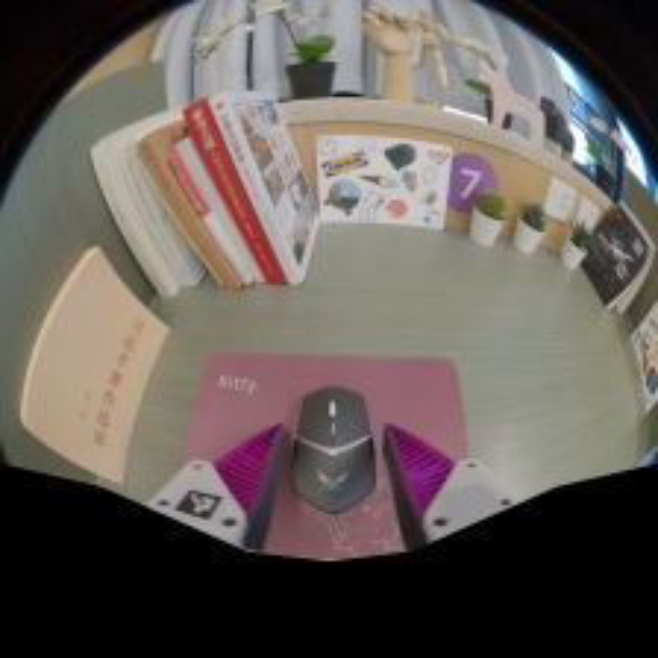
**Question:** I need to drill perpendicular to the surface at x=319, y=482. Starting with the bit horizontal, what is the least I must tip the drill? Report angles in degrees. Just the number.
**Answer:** 68

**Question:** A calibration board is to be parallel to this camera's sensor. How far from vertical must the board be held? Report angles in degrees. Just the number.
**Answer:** 54

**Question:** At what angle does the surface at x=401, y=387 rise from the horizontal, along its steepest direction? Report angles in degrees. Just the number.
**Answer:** 1

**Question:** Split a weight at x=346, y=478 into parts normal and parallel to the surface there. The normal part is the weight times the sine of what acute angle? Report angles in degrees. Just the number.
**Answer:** 64

